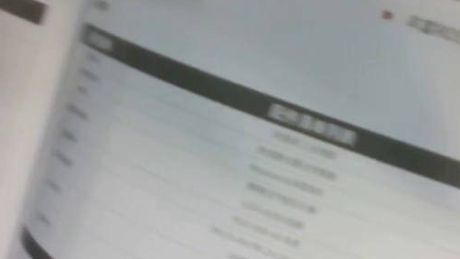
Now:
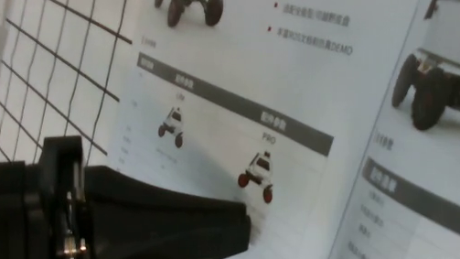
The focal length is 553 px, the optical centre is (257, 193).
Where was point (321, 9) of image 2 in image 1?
out of view
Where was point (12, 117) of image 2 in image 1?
out of view
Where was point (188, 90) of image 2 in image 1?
out of view
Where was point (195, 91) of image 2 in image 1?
out of view
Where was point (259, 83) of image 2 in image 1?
out of view
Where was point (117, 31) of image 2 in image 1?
out of view
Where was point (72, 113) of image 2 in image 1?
out of view
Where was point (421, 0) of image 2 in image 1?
out of view
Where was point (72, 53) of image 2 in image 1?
out of view
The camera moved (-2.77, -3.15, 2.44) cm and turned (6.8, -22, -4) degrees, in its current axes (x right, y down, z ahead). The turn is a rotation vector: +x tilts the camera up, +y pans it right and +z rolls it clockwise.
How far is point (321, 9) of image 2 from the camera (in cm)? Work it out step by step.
In image 1: out of view, so can't triangulate
Estimated depth ≈ 23.7 cm
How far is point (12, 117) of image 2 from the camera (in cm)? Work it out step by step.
In image 1: out of view, so can't triangulate
Estimated depth ≈ 53.5 cm
